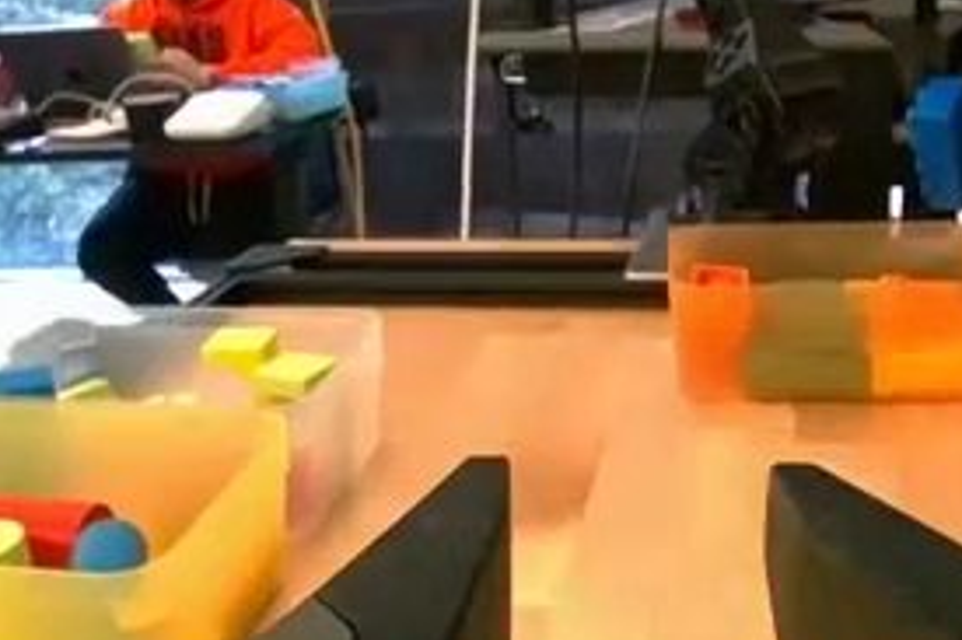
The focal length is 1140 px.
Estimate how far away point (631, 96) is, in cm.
110.0
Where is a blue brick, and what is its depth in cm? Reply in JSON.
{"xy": [946, 127], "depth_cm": 57.5}
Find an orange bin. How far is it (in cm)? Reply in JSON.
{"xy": [851, 337], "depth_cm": 59.2}
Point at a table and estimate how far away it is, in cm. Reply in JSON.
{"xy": [641, 575], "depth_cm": 45.2}
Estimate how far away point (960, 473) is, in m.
0.51
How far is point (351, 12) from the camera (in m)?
3.49
